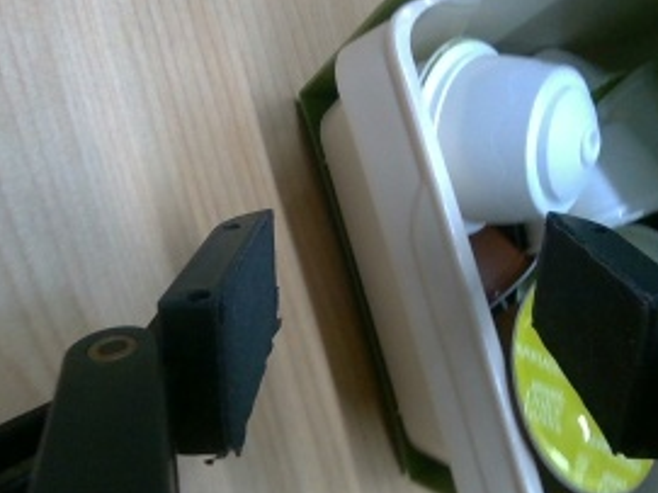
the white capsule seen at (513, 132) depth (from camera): 120 millimetres
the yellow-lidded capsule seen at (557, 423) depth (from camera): 117 millimetres
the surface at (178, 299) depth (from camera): 69 millimetres
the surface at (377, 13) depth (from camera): 135 millimetres
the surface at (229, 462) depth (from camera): 135 millimetres
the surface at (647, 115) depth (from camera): 164 millimetres
